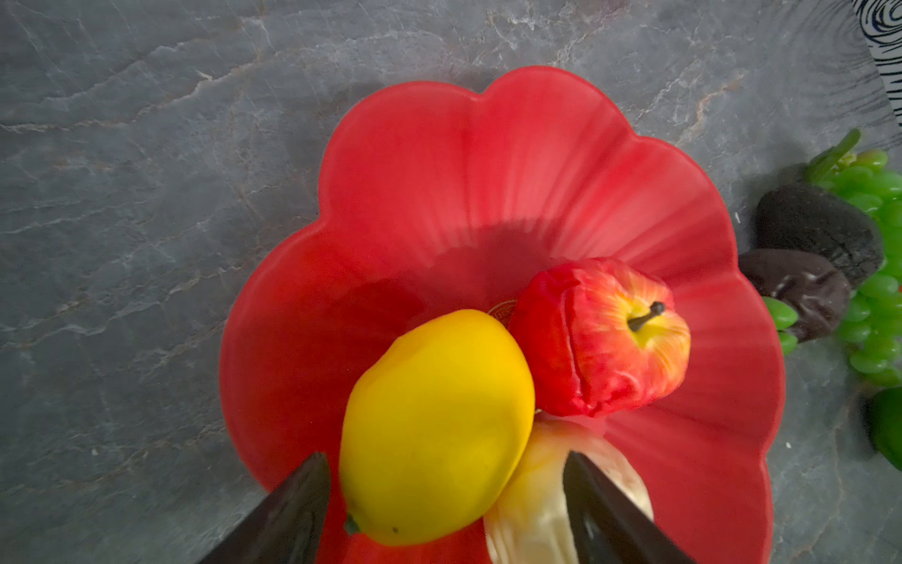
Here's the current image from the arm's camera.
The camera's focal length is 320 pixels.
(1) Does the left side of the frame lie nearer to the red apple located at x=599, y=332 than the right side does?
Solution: No
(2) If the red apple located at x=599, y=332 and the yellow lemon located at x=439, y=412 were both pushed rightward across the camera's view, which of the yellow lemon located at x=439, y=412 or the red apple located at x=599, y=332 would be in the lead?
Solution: The red apple
